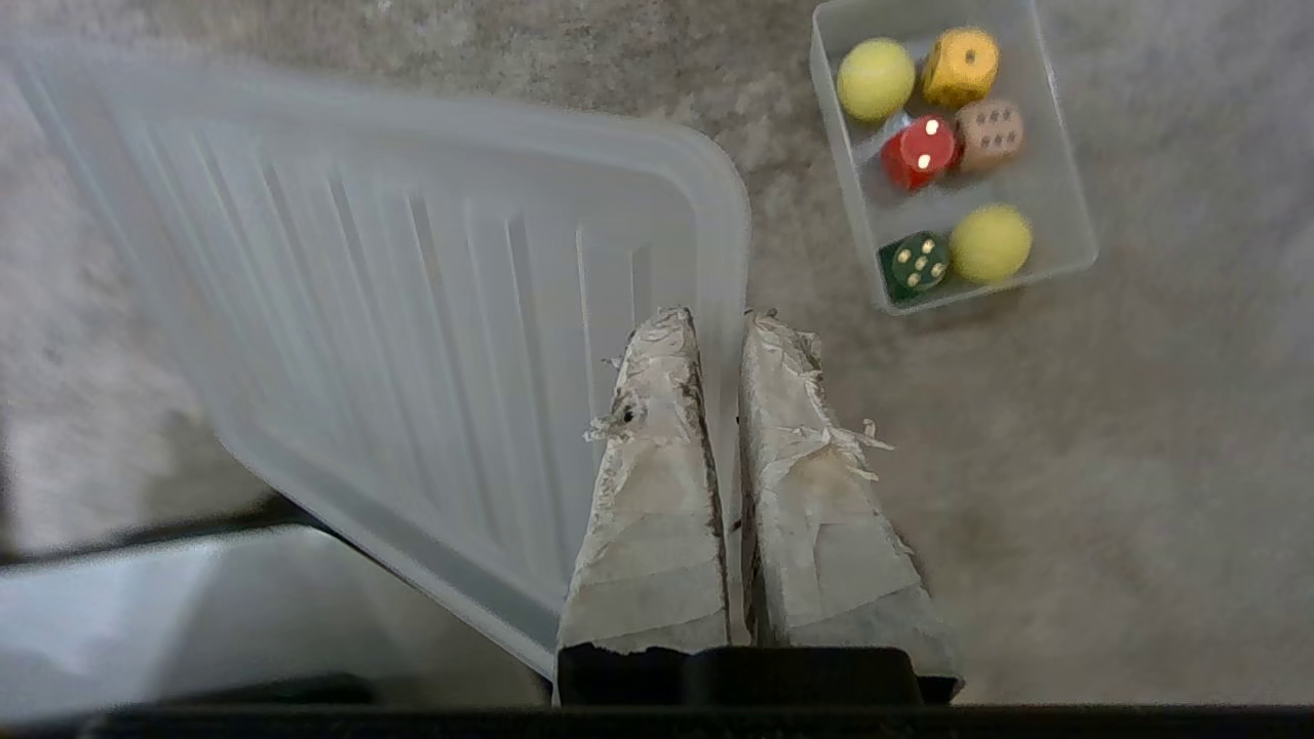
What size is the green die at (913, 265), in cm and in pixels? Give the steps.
Actual size ≈ 5.9 cm
Edge pixels: (884, 278), (948, 250)
Size in the image = √((948 - 884)² + (278 - 250)²) = 70 px
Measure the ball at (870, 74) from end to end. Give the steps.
Actual size ≈ 6.5 cm
Edge pixels: (849, 53), (902, 106)
Size in the image = √((902 - 849)² + (106 - 53)²) = 75 px
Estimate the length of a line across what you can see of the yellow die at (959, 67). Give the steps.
Actual size ≈ 5.9 cm
Edge pixels: (925, 67), (998, 67)
Size in the image = 998 - 925 = 73 px
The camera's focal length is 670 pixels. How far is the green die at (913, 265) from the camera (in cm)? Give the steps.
Depth = focal length · actual size / size in the image = 670 · 5.9 / 70 = 56.5 cm
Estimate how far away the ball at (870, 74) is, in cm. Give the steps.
Depth = focal length · actual size / size in the image = 670 · 6.5 / 75 = 58.1 cm
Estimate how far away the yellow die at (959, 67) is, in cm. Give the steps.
Depth = focal length · actual size / size in the image = 670 · 5.9 / 73 = 54.2 cm
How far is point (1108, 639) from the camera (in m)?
0.624
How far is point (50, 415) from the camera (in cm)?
67.1
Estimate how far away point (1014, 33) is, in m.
0.554
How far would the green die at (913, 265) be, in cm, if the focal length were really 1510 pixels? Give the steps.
Depth = focal length · actual size / size in the image = 1510 · 5.9 / 70 = 127.3 cm
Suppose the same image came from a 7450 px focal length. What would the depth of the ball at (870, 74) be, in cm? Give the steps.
Depth = focal length · actual size / size in the image = 7450 · 6.5 / 75 = 645.7 cm
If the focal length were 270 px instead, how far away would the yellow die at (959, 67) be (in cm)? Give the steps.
Depth = focal length · actual size / size in the image = 270 · 5.9 / 73 = 21.8 cm
